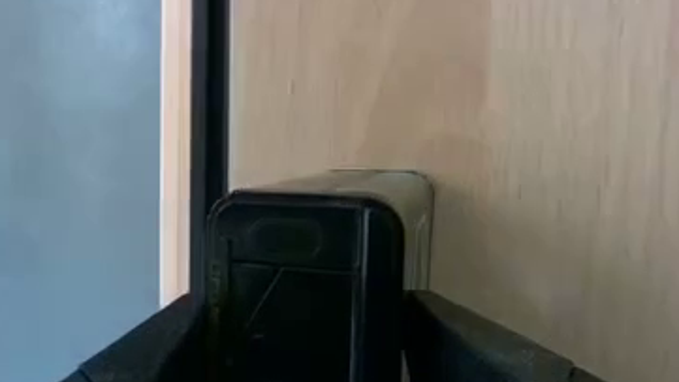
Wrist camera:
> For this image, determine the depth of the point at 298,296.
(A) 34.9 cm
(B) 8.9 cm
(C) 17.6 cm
B
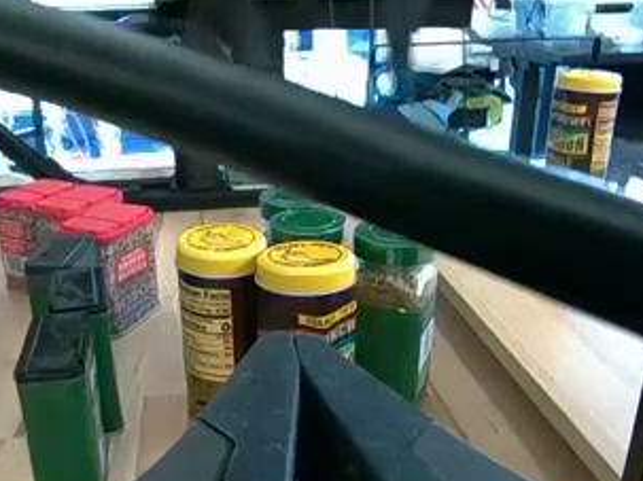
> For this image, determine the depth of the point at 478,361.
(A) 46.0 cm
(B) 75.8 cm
A
